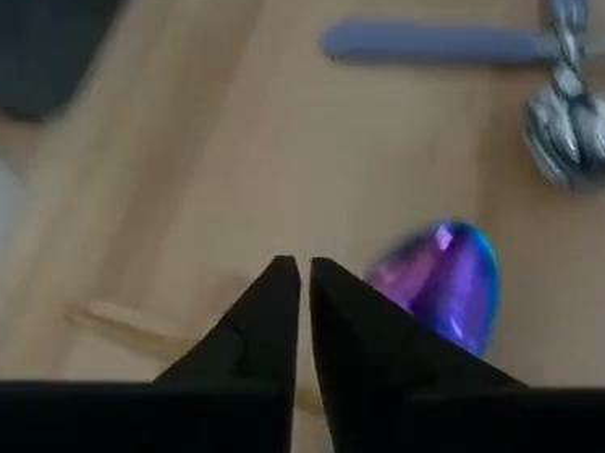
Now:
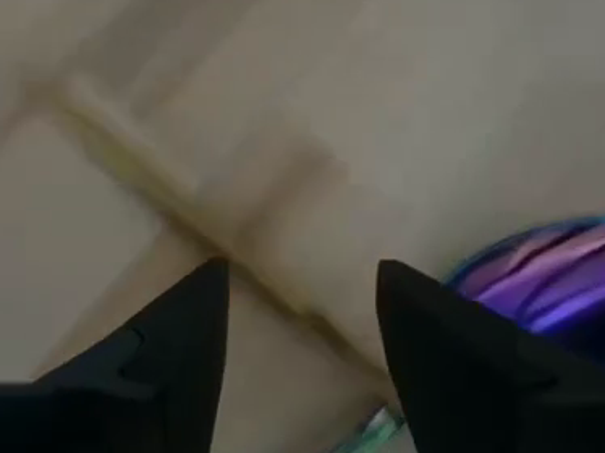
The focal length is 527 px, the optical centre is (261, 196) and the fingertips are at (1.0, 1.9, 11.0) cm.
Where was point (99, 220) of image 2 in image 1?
[127, 377]
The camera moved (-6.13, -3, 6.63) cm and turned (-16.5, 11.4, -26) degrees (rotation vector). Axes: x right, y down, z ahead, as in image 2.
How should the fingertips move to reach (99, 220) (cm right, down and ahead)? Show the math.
Match in image 1: (127, 377)
Lens distortion: small
Corrected for the turn = (127, 377) rotated by (16.5, -11.4, 26) degrees = (-18, 128)
Parallax in x = -18 - 99 = -117 px
Pixels from centre = -18 - 261 = -279 px
Depth = (focal length * move right - pixels from centre * move ahead) / parallax = (527 * (-6.13) - (-279) * 6.63) / (-117) = (-3230.51 - (-1849.77)) / (-117) = -1380.74 / (-117) = 11.8 cm
Right of the camera = (x - centre x) * depth / focal length = (99 - 261) * 11.8 / 527 = -3.6 cm
Down from the camera = (y - centre y) * depth / focal length = (220 - 196) * 11.8 / 527 = 0.5 cm
Offset = (right, down, depth) - fingertips = (-3.6, 0.5, 11.8) - (1.0, 1.9, 11.0) = (-4.6, -1.4, 0.8) cm
Between the fingers? maybe
